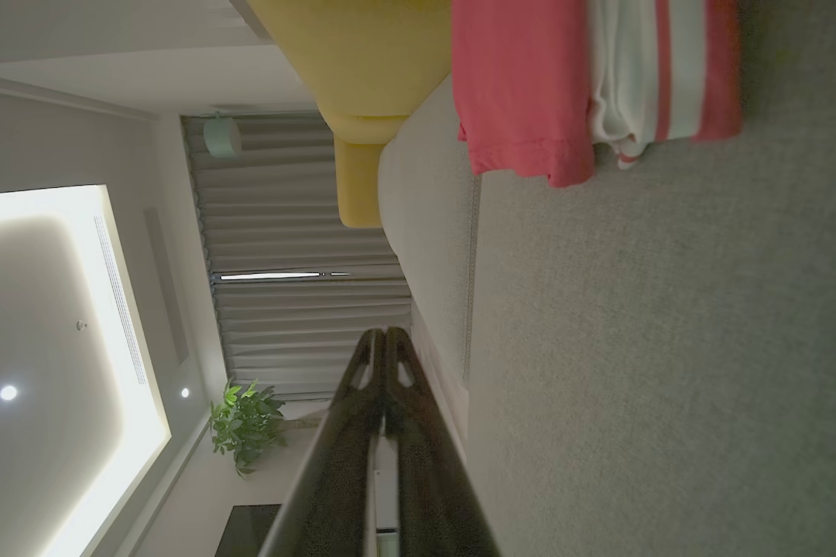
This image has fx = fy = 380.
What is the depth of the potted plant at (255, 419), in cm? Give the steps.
True span ≈ 69.0 cm
Opposite edges: (230, 384), (273, 444)
Span in pixels = √((273 - 230)² + (444 - 384)²) = 74 px
Distance = focal length · true span / span in pixels = 380 · 69.0 / 74 = 354.3 cm
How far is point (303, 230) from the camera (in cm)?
370.6
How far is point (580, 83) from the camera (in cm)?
13.0
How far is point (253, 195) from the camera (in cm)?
358.1
